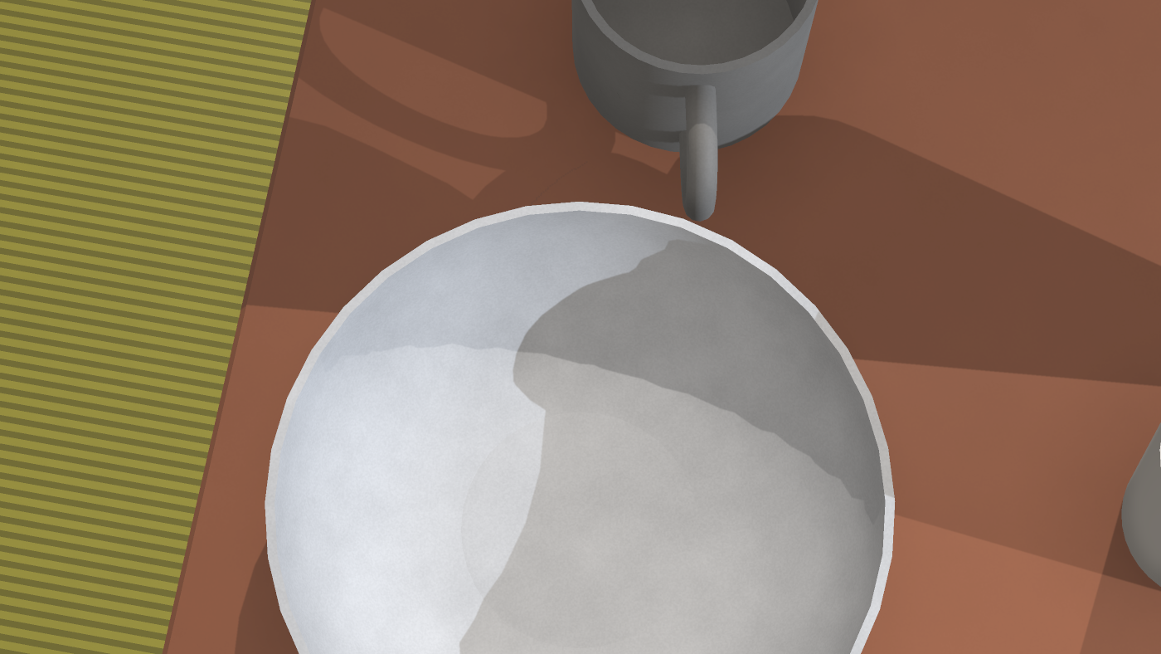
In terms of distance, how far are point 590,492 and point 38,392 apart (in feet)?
3.045

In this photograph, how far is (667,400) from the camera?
0.750 m

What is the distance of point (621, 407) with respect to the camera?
0.750 m

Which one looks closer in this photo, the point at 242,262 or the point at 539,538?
the point at 539,538

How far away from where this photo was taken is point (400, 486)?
0.738m

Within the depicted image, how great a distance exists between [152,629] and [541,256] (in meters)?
0.888

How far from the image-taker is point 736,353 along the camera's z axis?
0.739 m

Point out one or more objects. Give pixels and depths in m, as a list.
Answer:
- mug [690, 91]: 0.714 m

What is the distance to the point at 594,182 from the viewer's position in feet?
2.542

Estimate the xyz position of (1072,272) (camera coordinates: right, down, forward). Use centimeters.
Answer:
(16.9, -1.9, 76.6)

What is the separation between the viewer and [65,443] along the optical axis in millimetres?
1577

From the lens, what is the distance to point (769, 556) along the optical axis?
0.731 meters

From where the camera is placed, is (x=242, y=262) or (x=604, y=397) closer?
(x=604, y=397)

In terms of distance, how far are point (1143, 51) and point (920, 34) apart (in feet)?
0.259

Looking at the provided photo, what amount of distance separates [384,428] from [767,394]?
127mm

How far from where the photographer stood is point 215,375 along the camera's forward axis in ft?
5.213

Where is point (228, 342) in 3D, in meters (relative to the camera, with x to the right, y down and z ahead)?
(-0.251, 0.011, 1.595)
